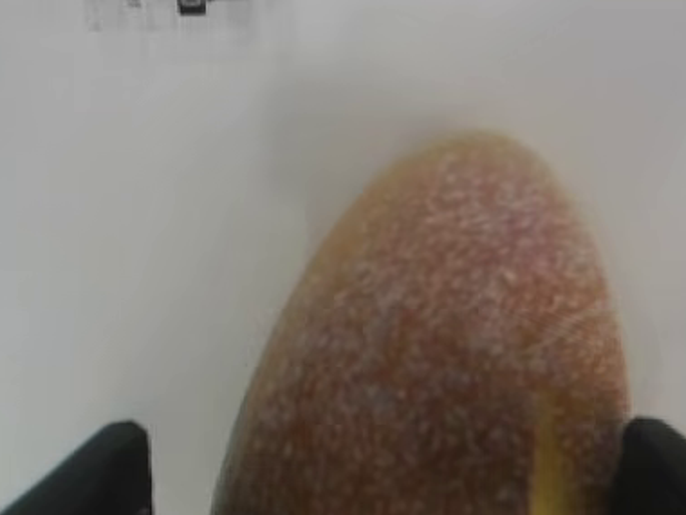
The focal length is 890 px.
> Of the point at (x=389, y=140) and the sugared bread roll near (x=419, y=443), which is a longer way from the camera?
The point at (x=389, y=140)
> hey which is further back, the point at (x=127, y=333) or the point at (x=488, y=147)
The point at (x=127, y=333)
> What's the depth to the point at (x=134, y=167) in centimetres? No need to be exact.
Approx. 17 cm
> Going by depth from the camera, is the point at (x=408, y=436) the nearer one relative to the point at (x=638, y=309)? Answer yes or no.
Yes
